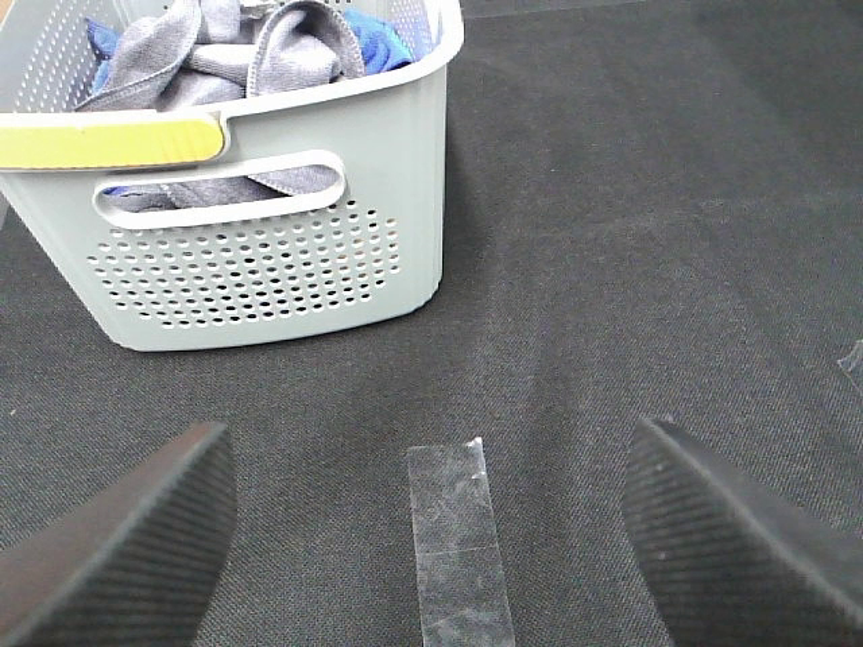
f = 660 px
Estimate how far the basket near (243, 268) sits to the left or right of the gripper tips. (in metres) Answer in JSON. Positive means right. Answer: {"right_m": -0.101}
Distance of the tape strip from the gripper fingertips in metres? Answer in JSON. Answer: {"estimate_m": 0.256}
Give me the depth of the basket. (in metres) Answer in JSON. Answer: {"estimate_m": 0.376}
